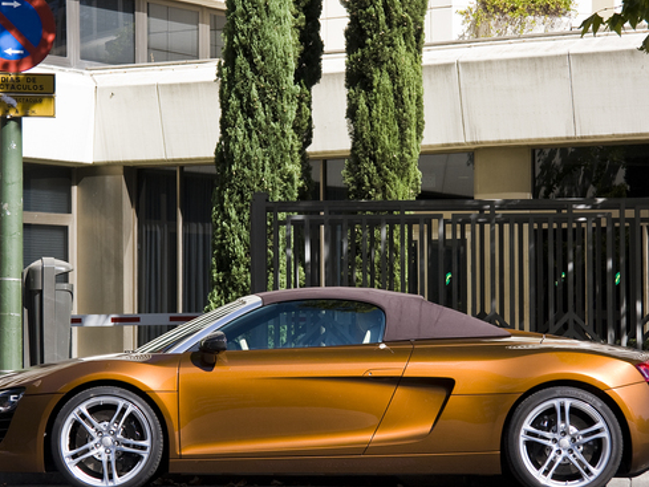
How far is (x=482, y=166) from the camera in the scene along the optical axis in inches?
1105

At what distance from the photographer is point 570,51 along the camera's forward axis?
1037 inches

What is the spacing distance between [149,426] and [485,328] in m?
2.27

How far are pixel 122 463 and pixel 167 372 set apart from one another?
25.1 inches

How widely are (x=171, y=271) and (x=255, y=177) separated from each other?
11.5 m

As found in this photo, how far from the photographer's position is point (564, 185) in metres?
27.4

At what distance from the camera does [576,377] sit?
11030mm

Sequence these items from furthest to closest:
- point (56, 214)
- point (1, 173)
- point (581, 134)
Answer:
point (56, 214) → point (581, 134) → point (1, 173)

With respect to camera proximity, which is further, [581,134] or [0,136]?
[581,134]

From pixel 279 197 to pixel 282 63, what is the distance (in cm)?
164

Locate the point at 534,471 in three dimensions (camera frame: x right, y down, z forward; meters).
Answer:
(1.28, 1.39, 10.98)

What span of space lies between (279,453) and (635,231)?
18.6 ft

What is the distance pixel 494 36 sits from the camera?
1152 inches

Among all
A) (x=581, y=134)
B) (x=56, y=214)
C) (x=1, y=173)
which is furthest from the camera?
(x=56, y=214)

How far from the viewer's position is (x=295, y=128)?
23.7 metres

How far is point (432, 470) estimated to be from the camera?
11.0m

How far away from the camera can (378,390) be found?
1100cm

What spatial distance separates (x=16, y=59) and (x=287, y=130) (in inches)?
322

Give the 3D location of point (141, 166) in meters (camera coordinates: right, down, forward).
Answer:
(-3.22, -1.35, 31.69)

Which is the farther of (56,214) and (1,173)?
(56,214)

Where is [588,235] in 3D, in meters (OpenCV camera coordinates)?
(2.30, -0.07, 15.76)

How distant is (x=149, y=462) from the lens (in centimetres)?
1096

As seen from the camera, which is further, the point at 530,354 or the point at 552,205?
the point at 552,205
